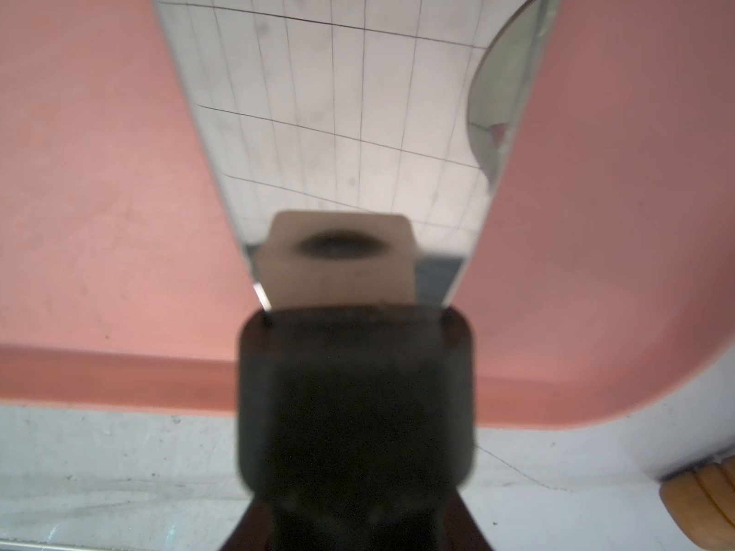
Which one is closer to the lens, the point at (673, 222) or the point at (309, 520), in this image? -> point at (309, 520)
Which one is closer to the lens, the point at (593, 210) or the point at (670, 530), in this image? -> point at (593, 210)
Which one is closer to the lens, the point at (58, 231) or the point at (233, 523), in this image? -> point at (58, 231)
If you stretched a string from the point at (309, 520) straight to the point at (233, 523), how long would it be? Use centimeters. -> 15.4
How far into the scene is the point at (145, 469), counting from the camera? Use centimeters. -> 13.5
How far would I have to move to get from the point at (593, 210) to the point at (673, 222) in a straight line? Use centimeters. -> 2.4
